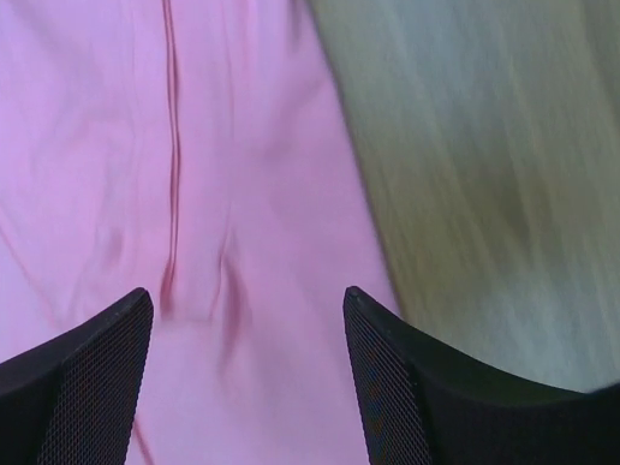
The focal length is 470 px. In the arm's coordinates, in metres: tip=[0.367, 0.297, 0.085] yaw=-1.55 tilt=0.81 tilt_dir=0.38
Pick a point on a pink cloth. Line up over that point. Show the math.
Pink cloth: at (120, 113)
Where the gripper would land: (301, 264)
Error right in the picture ≈ -0.091 m
Error up in the picture ≈ 0.070 m
Picture right, in the arm's axes = (cos(yaw), sin(yaw)) = (cos(-1.55), sin(-1.55)) = (0.021, -1.000)
Picture up, in the arm's axes = (-sin(yaw), cos(yaw)) = (1.000, 0.021)
Move = error right × picture right + error up × picture up = -0.091 × (0.021, -1.000) + 0.070 × (1.000, 0.021) = (0.068, 0.092) m
Goal = tip + move = (0.367, 0.297) + (0.068, 0.092) = (0.435, 0.389) m
Length of the move = √(0.068² + 0.092²) = 0.114 m
Lined up before the move (within 0.02 m)? 0.114 ≥ 0.02, so no
